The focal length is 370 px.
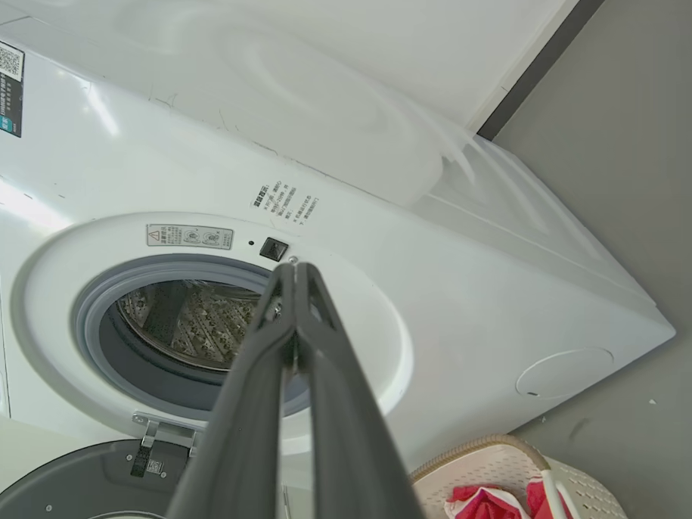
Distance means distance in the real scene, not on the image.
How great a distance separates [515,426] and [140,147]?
0.611m

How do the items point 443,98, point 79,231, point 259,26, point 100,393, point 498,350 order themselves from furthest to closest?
point 443,98 → point 259,26 → point 100,393 → point 498,350 → point 79,231

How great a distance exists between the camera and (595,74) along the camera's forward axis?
0.727 metres

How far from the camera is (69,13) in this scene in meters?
0.267

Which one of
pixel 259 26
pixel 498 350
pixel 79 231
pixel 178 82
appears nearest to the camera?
pixel 178 82

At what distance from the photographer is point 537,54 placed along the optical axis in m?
0.812

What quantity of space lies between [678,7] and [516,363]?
0.620 m

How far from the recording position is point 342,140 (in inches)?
14.54

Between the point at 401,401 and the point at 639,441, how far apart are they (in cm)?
27.8

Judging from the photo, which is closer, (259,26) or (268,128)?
(268,128)

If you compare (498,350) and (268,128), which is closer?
(268,128)

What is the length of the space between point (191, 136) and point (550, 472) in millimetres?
465

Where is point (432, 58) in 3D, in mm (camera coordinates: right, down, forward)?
(179, -423, 804)

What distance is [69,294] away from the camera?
37.2 cm

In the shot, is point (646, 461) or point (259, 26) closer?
point (646, 461)

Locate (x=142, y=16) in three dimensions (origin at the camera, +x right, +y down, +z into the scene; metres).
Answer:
(-0.207, -0.250, 0.346)

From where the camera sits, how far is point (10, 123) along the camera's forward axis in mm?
236

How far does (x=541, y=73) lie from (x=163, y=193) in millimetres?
864

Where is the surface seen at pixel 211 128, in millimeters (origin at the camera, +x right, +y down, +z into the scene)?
(-97, -95, 257)

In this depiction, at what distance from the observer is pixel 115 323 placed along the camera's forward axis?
49.1 centimetres

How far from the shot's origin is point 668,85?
0.597 meters

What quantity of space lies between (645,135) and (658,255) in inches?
7.77

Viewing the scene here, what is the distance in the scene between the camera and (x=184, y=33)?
37.3 cm
